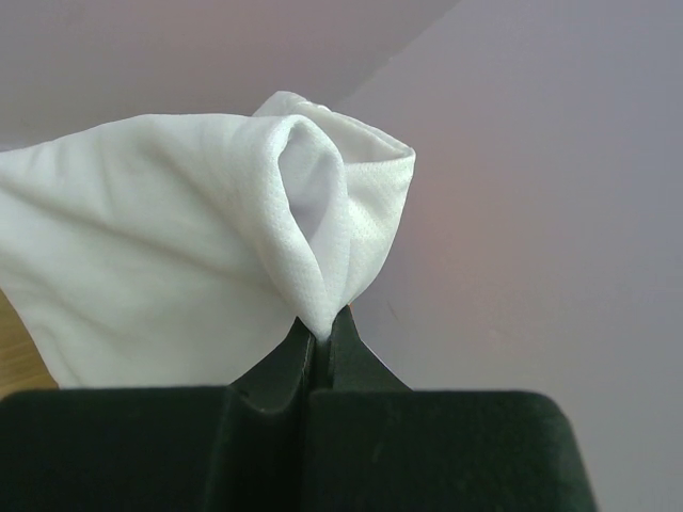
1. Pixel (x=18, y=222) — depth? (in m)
Its depth is about 0.156 metres.
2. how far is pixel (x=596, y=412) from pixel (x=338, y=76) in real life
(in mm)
Roughly 413 millimetres in a straight line.
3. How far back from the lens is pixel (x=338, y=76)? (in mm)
Its depth is about 454 millimetres.
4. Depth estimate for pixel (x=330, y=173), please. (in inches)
I'd estimate 4.9 inches.
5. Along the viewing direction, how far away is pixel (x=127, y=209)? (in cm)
Roughly 14.8 centimetres.
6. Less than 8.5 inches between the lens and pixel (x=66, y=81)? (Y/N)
N
